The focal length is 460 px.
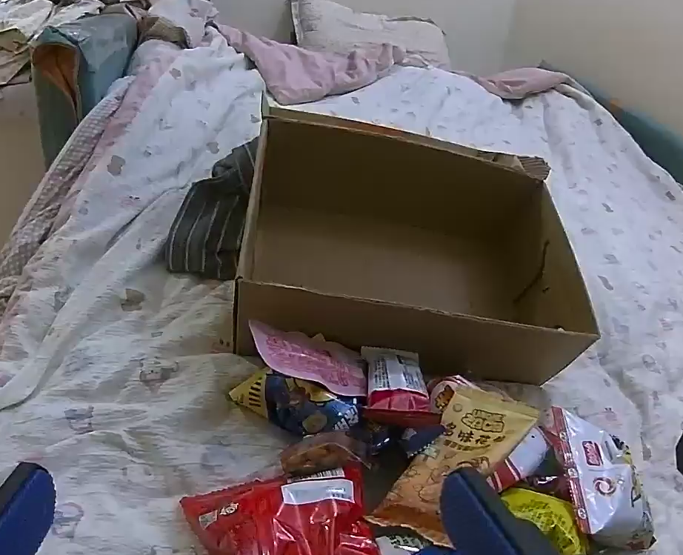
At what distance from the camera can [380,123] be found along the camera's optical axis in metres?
0.815

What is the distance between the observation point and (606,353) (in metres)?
0.440

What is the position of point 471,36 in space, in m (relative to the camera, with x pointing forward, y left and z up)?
(1.744, -0.608, 1.046)

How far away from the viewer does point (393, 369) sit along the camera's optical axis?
0.287 metres

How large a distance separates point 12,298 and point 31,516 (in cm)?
35.7

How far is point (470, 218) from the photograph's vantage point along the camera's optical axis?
0.472 m

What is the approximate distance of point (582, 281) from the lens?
1.154 ft

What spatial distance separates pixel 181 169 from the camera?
21.46 inches

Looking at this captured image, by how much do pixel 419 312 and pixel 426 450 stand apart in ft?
0.286

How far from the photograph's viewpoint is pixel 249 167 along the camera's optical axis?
1.456 ft

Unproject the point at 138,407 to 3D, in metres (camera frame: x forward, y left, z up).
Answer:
(0.273, 0.133, -0.085)

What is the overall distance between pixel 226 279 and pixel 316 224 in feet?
0.358

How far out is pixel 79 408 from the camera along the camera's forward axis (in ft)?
0.862

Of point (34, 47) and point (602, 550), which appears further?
point (34, 47)

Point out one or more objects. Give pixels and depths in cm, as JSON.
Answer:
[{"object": "pink packet", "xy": [307, 356], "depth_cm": 28.0}, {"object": "striped dark garment", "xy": [210, 219], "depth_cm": 41.4}, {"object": "white bag", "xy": [603, 486], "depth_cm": 22.6}, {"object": "empty brown cardboard box", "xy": [414, 267], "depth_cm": 44.8}]

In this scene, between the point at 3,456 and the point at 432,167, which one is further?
the point at 432,167

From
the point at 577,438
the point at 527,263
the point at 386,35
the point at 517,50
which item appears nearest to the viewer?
the point at 577,438

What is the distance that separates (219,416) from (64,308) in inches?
7.28
